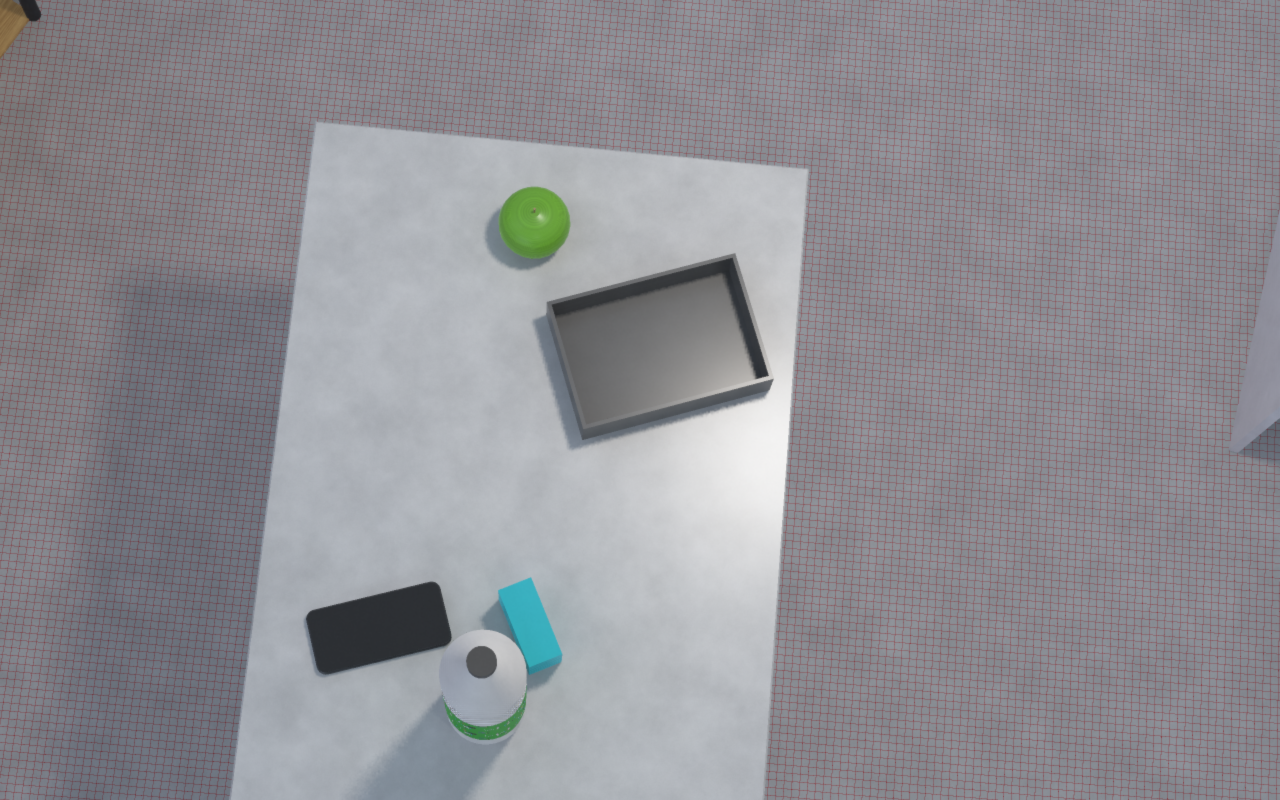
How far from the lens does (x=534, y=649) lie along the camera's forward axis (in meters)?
2.654

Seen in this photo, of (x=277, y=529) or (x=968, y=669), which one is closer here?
(x=277, y=529)

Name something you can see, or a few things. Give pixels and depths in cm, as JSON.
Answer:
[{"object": "bottle", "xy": [484, 686], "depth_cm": 242.1}, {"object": "phone", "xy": [378, 628], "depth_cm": 270.1}]

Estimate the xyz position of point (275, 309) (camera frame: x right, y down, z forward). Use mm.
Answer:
(-518, -129, 3490)

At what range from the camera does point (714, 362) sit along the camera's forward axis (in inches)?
110.31

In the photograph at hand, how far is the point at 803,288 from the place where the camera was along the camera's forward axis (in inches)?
139.15

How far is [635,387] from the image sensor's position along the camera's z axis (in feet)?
9.153

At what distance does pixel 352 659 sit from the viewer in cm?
269.1

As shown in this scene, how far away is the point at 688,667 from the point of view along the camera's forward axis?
2.714 metres

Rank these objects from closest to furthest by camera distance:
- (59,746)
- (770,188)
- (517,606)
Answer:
(517,606), (770,188), (59,746)

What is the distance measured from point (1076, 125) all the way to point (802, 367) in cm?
55.7

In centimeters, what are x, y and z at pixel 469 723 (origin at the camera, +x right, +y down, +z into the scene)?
(-17.5, 33.3, 252.7)

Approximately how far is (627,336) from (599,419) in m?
0.103

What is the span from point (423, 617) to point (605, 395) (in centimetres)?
32.6

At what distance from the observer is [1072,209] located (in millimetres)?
3585

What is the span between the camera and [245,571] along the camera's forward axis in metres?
3.392

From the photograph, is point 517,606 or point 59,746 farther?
point 59,746

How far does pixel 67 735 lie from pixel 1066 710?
136.7 cm
